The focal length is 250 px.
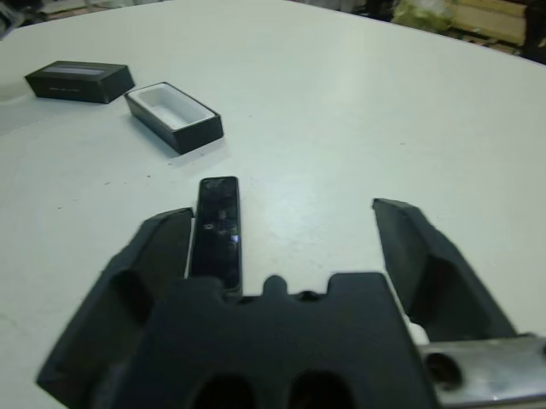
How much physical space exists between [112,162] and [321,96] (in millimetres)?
243

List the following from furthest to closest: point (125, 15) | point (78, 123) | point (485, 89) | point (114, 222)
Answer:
point (125, 15) → point (485, 89) → point (78, 123) → point (114, 222)

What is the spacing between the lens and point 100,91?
11.33 inches

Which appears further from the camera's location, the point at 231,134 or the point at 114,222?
the point at 231,134

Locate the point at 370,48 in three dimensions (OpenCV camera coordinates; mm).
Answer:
(158, -305, 450)

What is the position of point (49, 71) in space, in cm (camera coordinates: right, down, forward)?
(-28.9, -18.4, 30.4)

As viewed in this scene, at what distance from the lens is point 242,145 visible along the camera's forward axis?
0.246 metres

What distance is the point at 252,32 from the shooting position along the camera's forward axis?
0.506m

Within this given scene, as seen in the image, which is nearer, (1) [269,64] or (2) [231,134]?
(2) [231,134]

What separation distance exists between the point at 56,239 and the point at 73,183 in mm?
59

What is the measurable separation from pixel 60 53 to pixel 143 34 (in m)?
0.152

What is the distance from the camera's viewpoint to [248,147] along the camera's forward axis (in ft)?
0.801

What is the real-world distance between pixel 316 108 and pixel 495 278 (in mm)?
238

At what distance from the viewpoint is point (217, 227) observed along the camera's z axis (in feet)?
0.508

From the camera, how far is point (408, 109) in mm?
296

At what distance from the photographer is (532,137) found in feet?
0.847

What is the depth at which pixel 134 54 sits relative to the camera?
1.364 feet

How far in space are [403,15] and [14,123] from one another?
2.148 m

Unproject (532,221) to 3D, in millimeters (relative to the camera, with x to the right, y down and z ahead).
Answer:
(185, 2, 183)

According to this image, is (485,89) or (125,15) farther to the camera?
(125,15)

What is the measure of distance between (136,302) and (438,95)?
0.392 m

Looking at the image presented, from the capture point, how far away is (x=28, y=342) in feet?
0.405

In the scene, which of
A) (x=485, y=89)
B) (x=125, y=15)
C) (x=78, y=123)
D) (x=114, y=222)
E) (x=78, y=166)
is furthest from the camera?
(x=125, y=15)
